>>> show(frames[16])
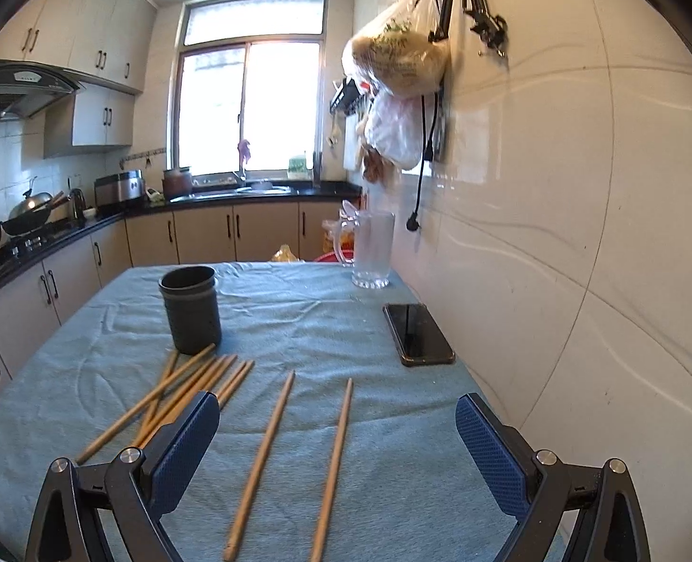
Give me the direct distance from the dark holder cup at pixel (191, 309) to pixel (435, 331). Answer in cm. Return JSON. {"estimate_cm": 35.1}
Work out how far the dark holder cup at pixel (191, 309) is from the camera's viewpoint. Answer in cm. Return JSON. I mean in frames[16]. {"estimate_cm": 33.0}
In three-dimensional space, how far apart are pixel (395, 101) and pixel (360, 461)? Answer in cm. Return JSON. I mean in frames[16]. {"estimate_cm": 85.1}
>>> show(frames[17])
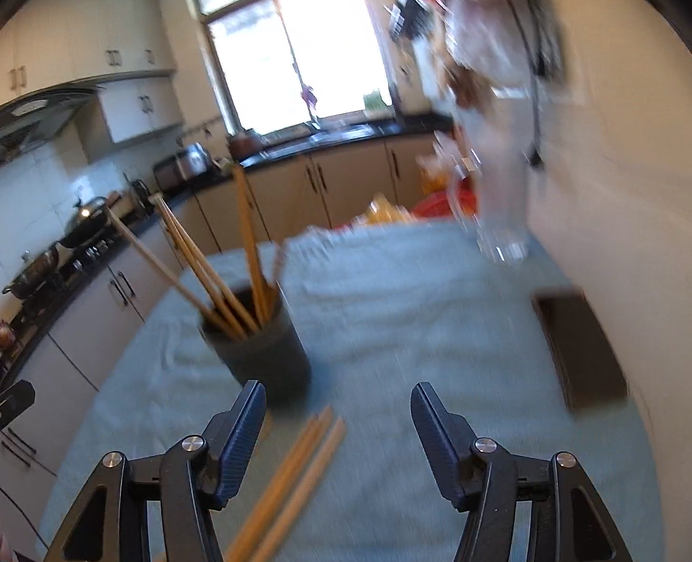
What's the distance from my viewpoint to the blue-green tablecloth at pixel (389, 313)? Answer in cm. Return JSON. {"estimate_cm": 34.6}
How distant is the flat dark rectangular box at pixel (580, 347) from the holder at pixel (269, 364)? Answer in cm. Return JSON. {"estimate_cm": 30.9}
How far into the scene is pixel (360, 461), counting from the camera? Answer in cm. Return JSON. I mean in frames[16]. {"estimate_cm": 22.8}
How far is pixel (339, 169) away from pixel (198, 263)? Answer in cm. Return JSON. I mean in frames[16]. {"estimate_cm": 114.9}
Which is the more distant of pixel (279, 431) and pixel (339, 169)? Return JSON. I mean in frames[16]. {"estimate": "pixel (339, 169)"}
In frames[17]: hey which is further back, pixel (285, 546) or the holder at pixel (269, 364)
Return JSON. {"estimate": "holder at pixel (269, 364)"}
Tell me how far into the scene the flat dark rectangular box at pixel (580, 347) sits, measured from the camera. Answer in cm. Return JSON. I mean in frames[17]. {"estimate_cm": 22.4}
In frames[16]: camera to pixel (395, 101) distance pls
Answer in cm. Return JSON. {"estimate_cm": 71.8}
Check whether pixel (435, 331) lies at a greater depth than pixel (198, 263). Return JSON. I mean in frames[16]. {"estimate": false}
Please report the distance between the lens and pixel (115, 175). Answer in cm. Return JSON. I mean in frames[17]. {"estimate_cm": 138.3}
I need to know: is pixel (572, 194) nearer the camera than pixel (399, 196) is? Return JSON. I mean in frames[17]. {"estimate": true}
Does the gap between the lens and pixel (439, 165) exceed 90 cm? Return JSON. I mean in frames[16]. {"estimate": false}
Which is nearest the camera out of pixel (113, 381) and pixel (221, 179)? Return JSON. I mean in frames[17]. {"estimate": "pixel (113, 381)"}
